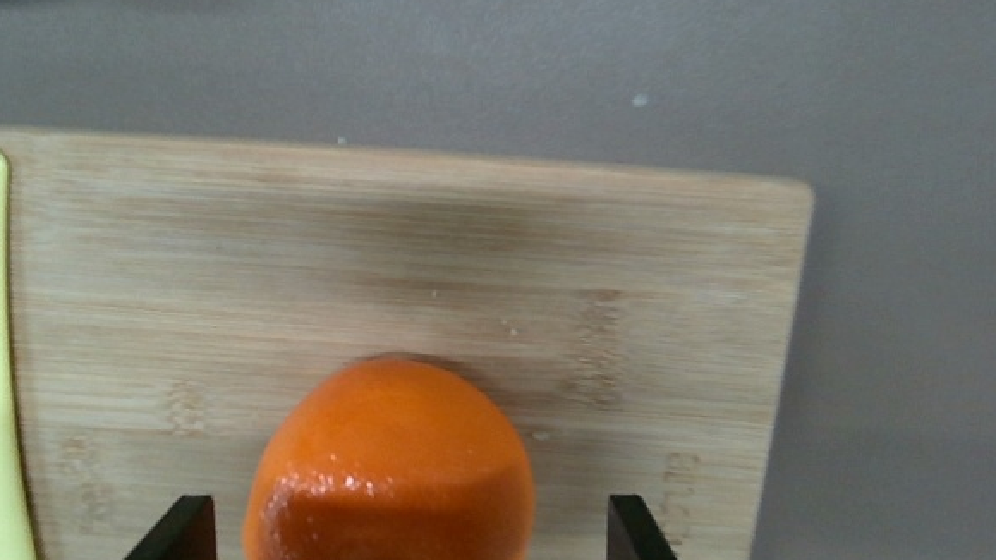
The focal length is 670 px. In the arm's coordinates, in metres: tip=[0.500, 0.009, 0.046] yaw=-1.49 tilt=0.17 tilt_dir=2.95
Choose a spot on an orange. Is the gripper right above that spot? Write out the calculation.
Orange: at (390, 517)
Spot straight below the gripper: (413, 509)
Offset right in the picture ≈ -0.003 m
Offset up in the picture ≈ 0.007 m
Picture right, in the arm's axes = (cos(yaw), sin(yaw)) = (cos(-1.49), sin(-1.49)) = (0.081, -0.997)
Picture up, in the arm's axes = (-sin(yaw), cos(yaw)) = (0.997, 0.081)
Move = offset right * picture right + offset up * picture up = -0.003 * (0.081, -0.997) + 0.007 * (0.997, 0.081) = (0.007, 0.004) m
New position = tip + move = (0.500, 0.009) + (0.007, 0.004) = (0.507, 0.013) m
Length of the move = sqrt(0.007^2 + 0.004^2) = 0.008 m
Lined up (within 0.02 m)? 0.008 < 0.02, so yes
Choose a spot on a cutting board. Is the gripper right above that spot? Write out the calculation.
Cutting board: at (196, 280)
Spot straight below the gripper: (413, 509)
Offset right in the picture ≈ -0.066 m
Offset up in the picture ≈ 0.049 m
Picture right, in the arm's axes = (cos(yaw), sin(yaw)) = (cos(-1.49), sin(-1.49)) = (0.081, -0.997)
Picture up, in the arm's axes = (-sin(yaw), cos(yaw)) = (0.997, 0.081)
Move = offset right * picture right + offset up * picture up = -0.066 * (0.081, -0.997) + 0.049 * (0.997, 0.081) = (0.044, 0.070) m
New position = tip + move = (0.500, 0.009) + (0.044, 0.070) = (0.544, 0.079) m
Length of the move = sqrt(0.044^2 + 0.070^2) = 0.083 m
Lined up (within 0.02 m)? 0.083 >= 0.02, so no
